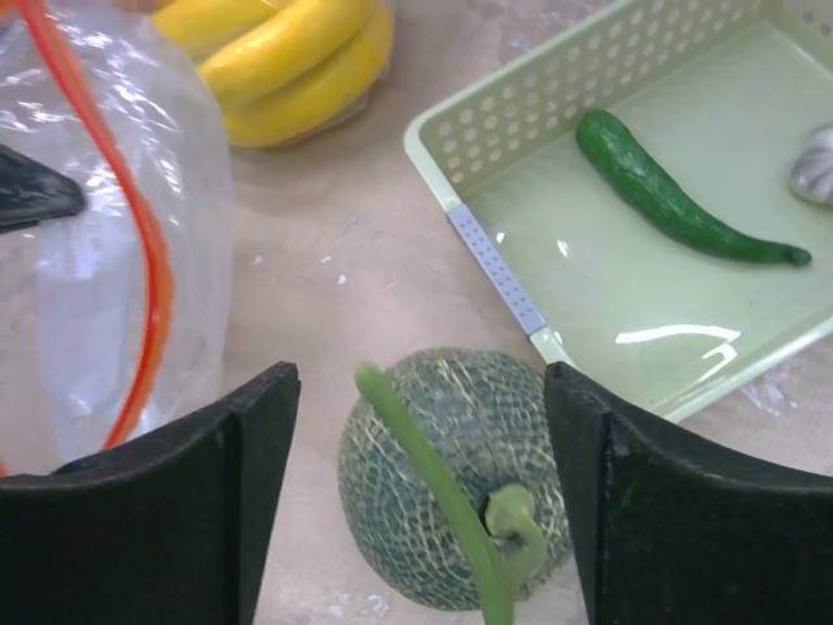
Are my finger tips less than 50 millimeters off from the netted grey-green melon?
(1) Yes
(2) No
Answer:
2
